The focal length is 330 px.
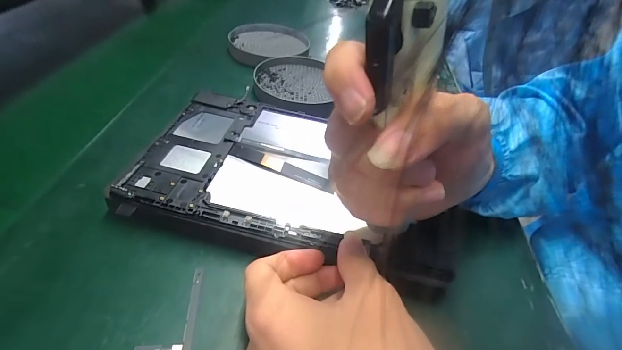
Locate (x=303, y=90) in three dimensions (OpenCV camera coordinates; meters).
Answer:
(-0.009, -0.102, 0.394)

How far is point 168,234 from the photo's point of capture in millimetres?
237

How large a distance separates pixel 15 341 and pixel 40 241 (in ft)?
0.23

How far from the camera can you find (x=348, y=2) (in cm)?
67.3

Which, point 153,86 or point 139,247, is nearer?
point 139,247

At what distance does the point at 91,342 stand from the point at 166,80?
280 millimetres

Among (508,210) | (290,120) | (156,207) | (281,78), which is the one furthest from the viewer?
(281,78)

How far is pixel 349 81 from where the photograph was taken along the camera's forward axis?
133mm

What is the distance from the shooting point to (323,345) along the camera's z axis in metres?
0.13

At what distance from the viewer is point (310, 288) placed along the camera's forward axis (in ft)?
0.69

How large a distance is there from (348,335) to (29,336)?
17.7cm

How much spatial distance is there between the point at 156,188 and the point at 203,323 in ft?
0.33

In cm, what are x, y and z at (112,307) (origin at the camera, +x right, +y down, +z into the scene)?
(-12.0, 8.0, 19.8)

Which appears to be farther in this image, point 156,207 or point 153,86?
point 153,86

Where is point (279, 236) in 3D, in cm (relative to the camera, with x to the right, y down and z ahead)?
(-2.2, 4.2, 22.3)

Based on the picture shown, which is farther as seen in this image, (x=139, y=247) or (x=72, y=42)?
(x=72, y=42)

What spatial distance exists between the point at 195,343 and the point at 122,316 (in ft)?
0.15

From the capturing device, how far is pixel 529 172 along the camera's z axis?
0.24m

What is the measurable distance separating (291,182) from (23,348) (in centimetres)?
18.7

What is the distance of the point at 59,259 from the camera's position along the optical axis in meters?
0.21

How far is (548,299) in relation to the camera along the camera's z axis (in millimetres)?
241

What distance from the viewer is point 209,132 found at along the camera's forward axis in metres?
0.29

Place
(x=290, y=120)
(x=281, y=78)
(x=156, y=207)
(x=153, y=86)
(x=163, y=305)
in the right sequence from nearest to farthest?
(x=163, y=305), (x=156, y=207), (x=290, y=120), (x=153, y=86), (x=281, y=78)
